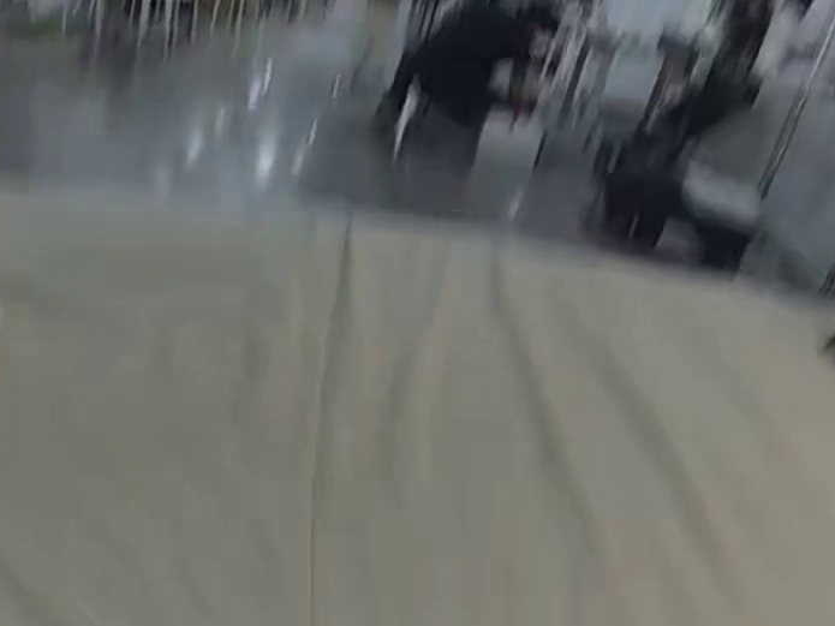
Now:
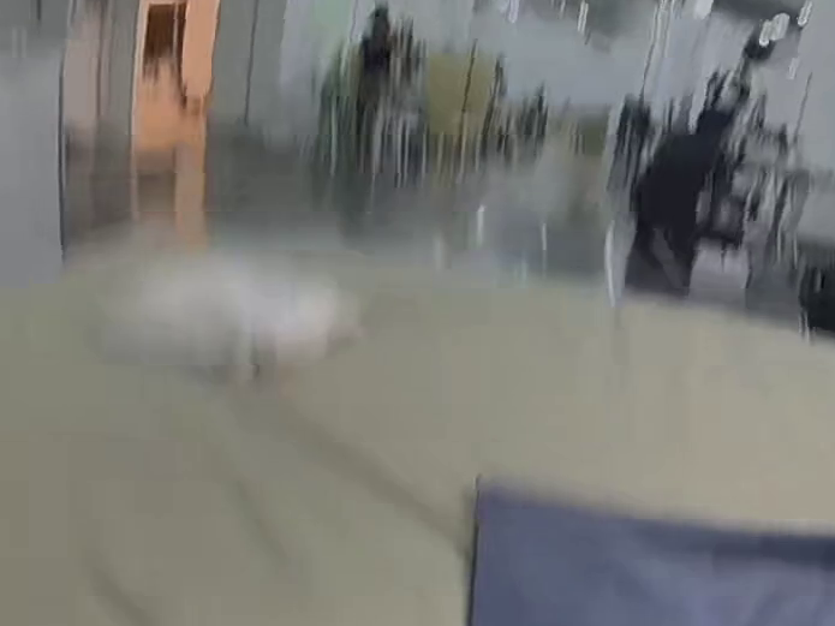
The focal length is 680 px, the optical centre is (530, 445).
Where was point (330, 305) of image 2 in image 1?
out of view
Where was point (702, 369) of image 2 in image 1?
[441, 341]
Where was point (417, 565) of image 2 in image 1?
out of view
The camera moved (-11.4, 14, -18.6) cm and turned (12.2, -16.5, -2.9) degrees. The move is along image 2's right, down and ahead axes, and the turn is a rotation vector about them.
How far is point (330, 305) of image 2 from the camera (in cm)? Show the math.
In image 1: out of view, so can't triangulate
Estimated depth ≈ 79.6 cm
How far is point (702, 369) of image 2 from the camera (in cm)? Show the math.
In image 1: (441, 341)
Lens distortion: small
Without the rotation = (441, 341) rotated by (-12.2, 16.5, 2.9) degrees = (640, 488)
Shift in y = 488 - 369 = 119 px
Pixels from centre = 488 - 445 = 43 px
Depth = (focal length × move down - pixels from centre × move ahead) / shift = (680 × 14 - 43 × (-18.6)) / 119 = (9520 - (-799.8)) / 119 = 10319.8 / 119 = 86.7 cm
